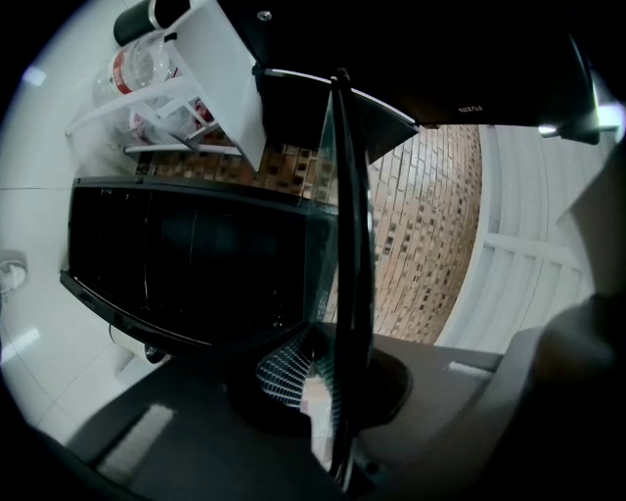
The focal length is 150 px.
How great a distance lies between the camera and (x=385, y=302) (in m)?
0.853

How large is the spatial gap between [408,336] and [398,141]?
4.270 ft

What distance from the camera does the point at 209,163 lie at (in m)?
0.560

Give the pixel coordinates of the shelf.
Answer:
(224,83)

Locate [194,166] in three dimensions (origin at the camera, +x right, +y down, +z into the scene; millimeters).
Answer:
(-578, -409, 548)

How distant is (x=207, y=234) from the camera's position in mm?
468

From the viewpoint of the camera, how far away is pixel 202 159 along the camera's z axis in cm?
54.9

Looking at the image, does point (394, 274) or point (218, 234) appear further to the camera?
point (394, 274)

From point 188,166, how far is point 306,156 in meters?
0.590

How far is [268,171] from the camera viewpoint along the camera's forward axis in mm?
609

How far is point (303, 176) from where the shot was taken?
635mm

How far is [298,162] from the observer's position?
61.9 centimetres

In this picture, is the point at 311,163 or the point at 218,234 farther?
the point at 311,163

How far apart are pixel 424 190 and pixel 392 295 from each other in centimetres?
68.9

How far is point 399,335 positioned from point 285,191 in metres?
1.252

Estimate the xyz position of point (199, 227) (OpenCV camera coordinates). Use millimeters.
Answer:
(-413, -84, 457)

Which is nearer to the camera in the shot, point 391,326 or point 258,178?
point 258,178

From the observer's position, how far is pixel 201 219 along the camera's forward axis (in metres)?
0.453
